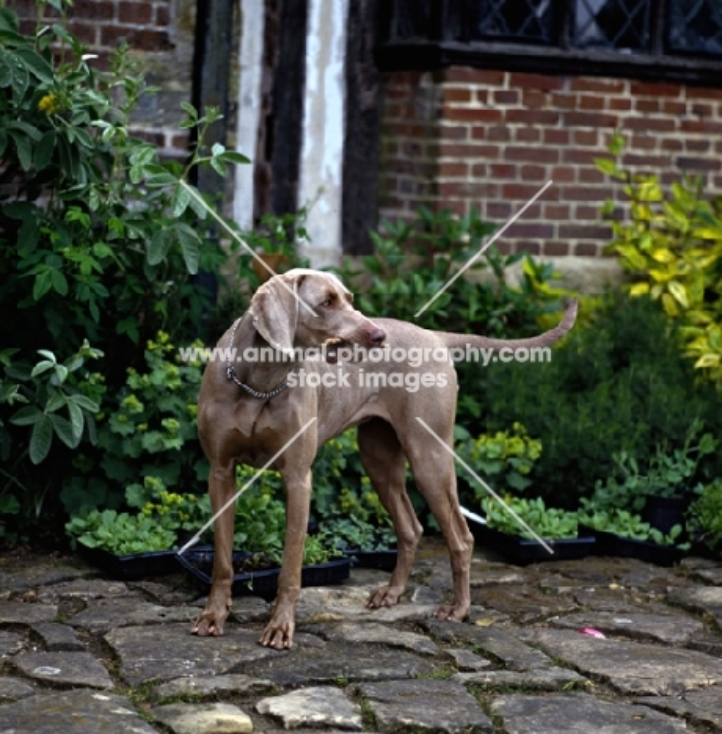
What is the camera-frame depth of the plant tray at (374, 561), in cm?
637.9
